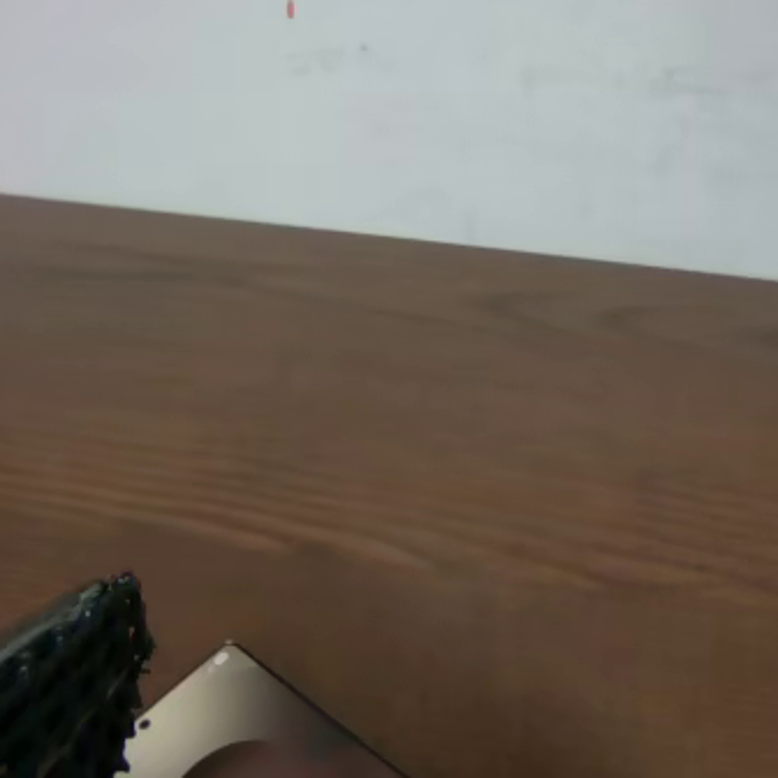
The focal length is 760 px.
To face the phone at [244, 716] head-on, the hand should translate 8 centimeters to the left and 14 centimeters down.
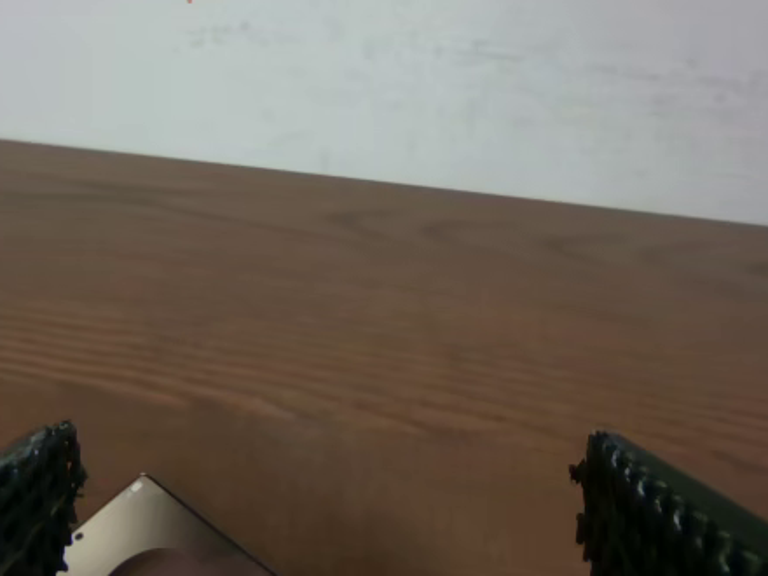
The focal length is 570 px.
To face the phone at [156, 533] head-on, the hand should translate 8 centimeters to the left and 14 centimeters down.
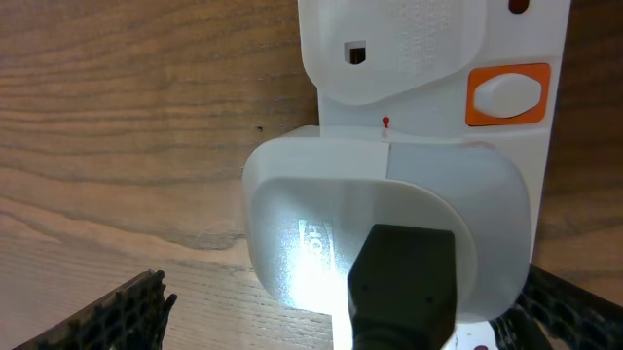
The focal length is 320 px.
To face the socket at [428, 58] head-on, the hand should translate 3 centimeters to the right and 6 centimeters up.
